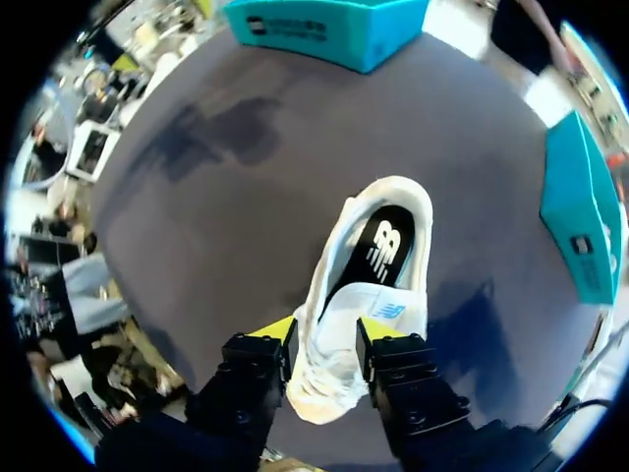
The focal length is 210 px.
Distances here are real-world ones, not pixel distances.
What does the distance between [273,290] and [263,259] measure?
4.2 cm

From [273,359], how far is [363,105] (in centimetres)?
32.8

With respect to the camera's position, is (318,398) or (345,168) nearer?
(318,398)

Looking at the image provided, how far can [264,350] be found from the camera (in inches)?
3.20

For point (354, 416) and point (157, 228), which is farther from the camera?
point (157, 228)

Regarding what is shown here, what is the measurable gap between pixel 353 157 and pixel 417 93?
0.599 feet

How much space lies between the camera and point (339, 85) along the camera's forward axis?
0.886 ft

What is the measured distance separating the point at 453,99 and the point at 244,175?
1.253 feet

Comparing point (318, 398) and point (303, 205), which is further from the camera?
point (303, 205)

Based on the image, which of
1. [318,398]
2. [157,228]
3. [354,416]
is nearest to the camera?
[318,398]

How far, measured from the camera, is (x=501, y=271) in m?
0.230

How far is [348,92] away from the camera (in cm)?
26.7

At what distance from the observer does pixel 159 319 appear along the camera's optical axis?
0.848ft

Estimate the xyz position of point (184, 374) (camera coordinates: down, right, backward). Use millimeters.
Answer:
(239, -260, -248)

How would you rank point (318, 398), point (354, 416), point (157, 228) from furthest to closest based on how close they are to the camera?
point (157, 228), point (354, 416), point (318, 398)

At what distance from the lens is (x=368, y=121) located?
261mm

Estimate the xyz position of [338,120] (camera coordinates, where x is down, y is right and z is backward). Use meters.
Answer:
(-0.176, 0.015, -0.264)

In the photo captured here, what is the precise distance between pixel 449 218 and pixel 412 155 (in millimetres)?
100

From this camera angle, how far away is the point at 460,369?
0.731 ft

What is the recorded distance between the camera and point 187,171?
0.902 ft

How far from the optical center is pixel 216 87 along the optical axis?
0.956ft

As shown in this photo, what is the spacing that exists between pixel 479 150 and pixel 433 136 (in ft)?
0.287

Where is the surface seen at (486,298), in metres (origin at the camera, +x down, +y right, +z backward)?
(0.083, 0.232, -0.229)
